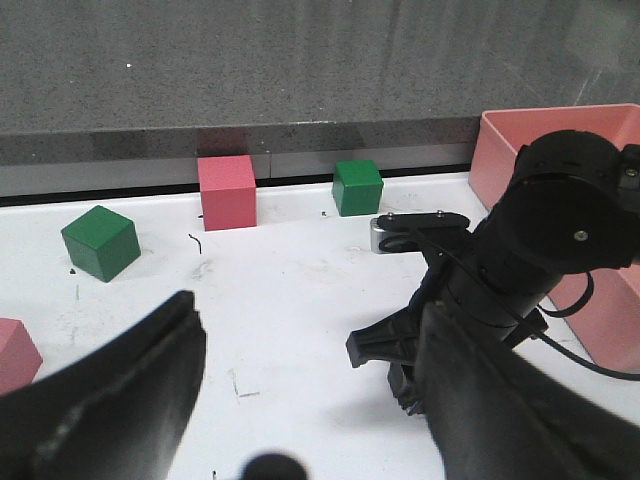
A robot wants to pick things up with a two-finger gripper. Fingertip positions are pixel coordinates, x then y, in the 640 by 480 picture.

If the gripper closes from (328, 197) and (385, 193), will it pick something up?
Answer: Yes

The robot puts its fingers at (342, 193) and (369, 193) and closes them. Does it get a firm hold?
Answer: No

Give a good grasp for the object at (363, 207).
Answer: [[325, 187], [386, 198]]

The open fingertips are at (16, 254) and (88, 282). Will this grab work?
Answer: No

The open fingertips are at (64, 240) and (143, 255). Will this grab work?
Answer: Yes

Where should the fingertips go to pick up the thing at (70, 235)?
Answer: [[60, 247], [146, 250]]

